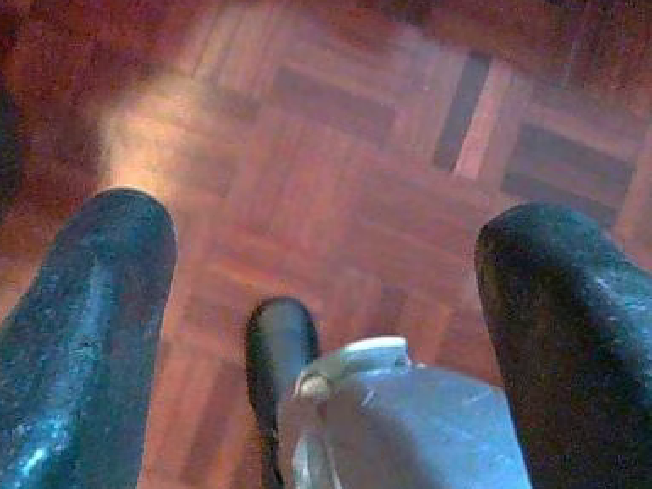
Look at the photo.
Report the depth value at the spot at (138, 224). Round it. Answer: The estimated depth of the spot at (138, 224) from the camera is 9 centimetres.
For my depth test, please say which of the spot at (625, 300) and the spot at (446, 291) is the farther object. Answer: Of the spot at (625, 300) and the spot at (446, 291), the camera is farther from the spot at (446, 291).
Please tell me the depth of the floor at (408, 97) as seen from the camera. Round it. Answer: The floor at (408, 97) appears at a camera distance of 68 centimetres.
Looking at this photo, what's the depth of the spot at (0, 4)? Round it. Answer: Along the camera's viewing axis, the spot at (0, 4) is 64 centimetres out.
